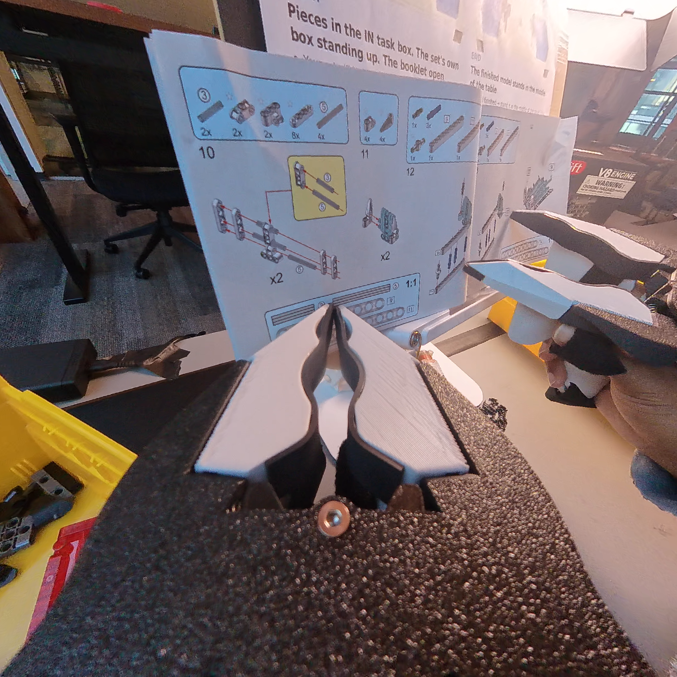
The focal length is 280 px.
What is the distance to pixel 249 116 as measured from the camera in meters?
0.106

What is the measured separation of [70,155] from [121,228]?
1716mm

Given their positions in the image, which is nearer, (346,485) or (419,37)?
(419,37)

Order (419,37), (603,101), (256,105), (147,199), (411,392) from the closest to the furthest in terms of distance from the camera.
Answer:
1. (411,392)
2. (256,105)
3. (419,37)
4. (603,101)
5. (147,199)

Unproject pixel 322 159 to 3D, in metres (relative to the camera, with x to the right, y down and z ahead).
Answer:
(-0.007, -0.080, 0.126)

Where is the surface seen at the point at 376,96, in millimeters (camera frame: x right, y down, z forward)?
(17, -112, 132)

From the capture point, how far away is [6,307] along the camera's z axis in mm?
1295

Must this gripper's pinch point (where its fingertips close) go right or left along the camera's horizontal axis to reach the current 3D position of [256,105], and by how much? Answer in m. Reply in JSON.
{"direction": "left", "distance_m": 0.031}

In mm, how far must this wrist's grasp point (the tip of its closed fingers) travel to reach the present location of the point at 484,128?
167

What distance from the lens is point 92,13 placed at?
842mm

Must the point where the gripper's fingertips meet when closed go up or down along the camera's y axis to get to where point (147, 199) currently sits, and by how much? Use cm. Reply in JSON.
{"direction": "up", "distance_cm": 67.2}

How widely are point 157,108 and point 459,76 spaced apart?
2047mm

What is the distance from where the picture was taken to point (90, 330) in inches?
49.77

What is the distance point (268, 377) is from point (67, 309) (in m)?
1.783

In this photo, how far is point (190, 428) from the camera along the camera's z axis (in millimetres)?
73

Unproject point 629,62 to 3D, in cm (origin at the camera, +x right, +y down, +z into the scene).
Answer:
(42.4, -40.2, 41.4)

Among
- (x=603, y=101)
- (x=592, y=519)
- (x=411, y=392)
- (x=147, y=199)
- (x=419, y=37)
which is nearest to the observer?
(x=411, y=392)

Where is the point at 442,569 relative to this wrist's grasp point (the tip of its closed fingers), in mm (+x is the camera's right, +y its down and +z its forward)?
(17, 52, -107)

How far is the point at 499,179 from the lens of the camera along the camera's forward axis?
0.718 ft

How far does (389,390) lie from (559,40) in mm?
359

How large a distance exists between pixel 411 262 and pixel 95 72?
207.6 cm

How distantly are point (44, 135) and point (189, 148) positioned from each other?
4.511 meters

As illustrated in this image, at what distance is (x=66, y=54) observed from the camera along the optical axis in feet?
2.977

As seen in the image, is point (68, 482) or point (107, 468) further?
point (68, 482)

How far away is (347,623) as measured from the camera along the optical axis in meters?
0.041

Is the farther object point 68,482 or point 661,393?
point 68,482

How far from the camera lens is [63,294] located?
1.414 metres
